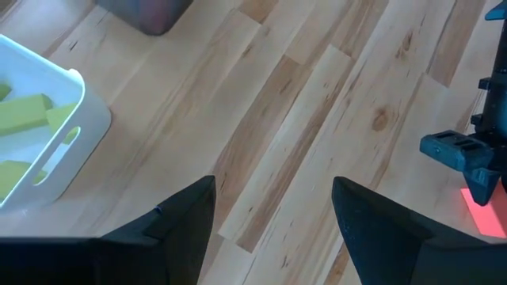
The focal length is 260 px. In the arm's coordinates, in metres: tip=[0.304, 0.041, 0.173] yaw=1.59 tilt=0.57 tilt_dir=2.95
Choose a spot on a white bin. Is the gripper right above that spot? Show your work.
White bin: at (34, 76)
Where the gripper would land: (243, 196)
Error right in the picture ≈ -0.231 m
Error up in the picture ≈ 0.127 m
Picture right, in the arm's axes = (cos(yaw), sin(yaw)) = (cos(1.59), sin(1.59)) = (-0.019, 1.000)
Picture up, in the arm's axes = (-sin(yaw), cos(yaw)) = (-1.000, -0.019)
Move = error right × picture right + error up × picture up = -0.231 × (-0.019, 1.000) + 0.127 × (-1.000, -0.019) = (-0.123, -0.233) m
New position = tip + move = (0.304, 0.041) + (-0.123, -0.233) = (0.181, -0.192) m
Length of the move = √((-0.123)² + (-0.233)²) = 0.263 m
Lined up (within 0.02 m)? 0.263 ≥ 0.02, so no
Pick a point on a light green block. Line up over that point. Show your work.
Light green block: at (13, 169)
Where the gripper would land: (243, 196)
Error right in the picture ≈ -0.224 m
Error up in the picture ≈ 0.024 m
Picture right, in the arm's axes = (cos(yaw), sin(yaw)) = (cos(1.59), sin(1.59)) = (-0.019, 1.000)
Picture up, in the arm's axes = (-sin(yaw), cos(yaw)) = (-1.000, -0.019)
Move = error right × picture right + error up × picture up = -0.224 × (-0.019, 1.000) + 0.024 × (-1.000, -0.019) = (-0.020, -0.224) m
New position = tip + move = (0.304, 0.041) + (-0.020, -0.224) = (0.284, -0.183) m
Length of the move = √((-0.020)² + (-0.224)²) = 0.225 m
Lined up before the move (within 0.02 m)? 0.225 ≥ 0.02, so no
